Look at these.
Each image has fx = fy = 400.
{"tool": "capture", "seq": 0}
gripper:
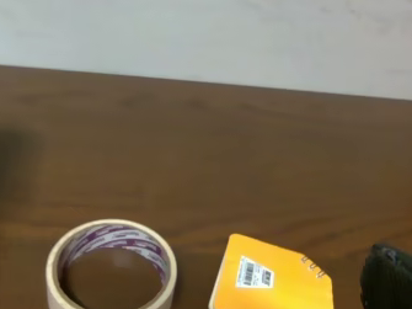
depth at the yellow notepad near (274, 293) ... 29.1 centimeters.
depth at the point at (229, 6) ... 56.9 centimeters.
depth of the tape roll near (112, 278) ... 29.5 centimeters.
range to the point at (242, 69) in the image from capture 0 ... 62.7 centimeters.
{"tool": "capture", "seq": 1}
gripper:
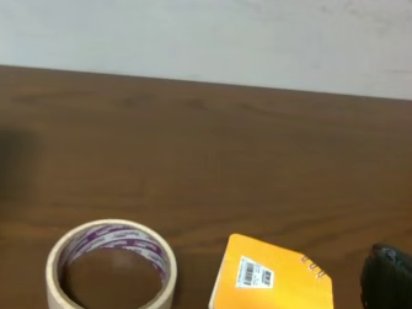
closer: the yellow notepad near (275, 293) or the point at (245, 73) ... The yellow notepad near (275, 293).
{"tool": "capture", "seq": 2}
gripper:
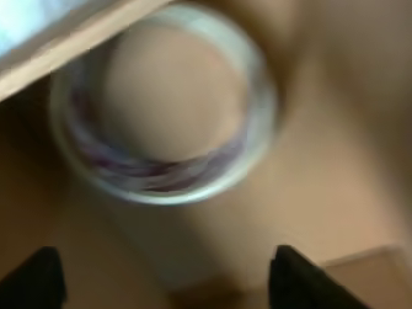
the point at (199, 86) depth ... 18.2 centimeters.
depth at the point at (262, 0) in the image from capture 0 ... 57.1 centimeters.
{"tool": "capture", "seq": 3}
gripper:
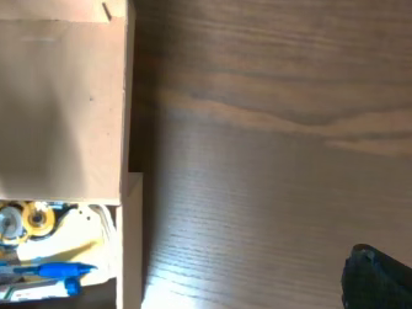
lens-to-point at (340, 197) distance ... 37.3 centimeters.
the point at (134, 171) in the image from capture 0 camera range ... 40.6 centimeters.
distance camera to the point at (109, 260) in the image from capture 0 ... 30.8 centimeters.
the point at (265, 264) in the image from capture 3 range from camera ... 38.4 centimeters.
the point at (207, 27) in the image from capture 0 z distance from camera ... 58.2 centimeters.
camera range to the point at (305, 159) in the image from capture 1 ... 48.4 centimeters.
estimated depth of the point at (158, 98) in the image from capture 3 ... 35.4 centimeters.
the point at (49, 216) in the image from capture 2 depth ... 18.3 centimeters.
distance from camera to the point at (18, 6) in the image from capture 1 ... 52.7 centimeters.
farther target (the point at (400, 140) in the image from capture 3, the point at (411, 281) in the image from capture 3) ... The point at (400, 140) in the image from capture 3.
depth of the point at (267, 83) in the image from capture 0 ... 64.6 centimeters.
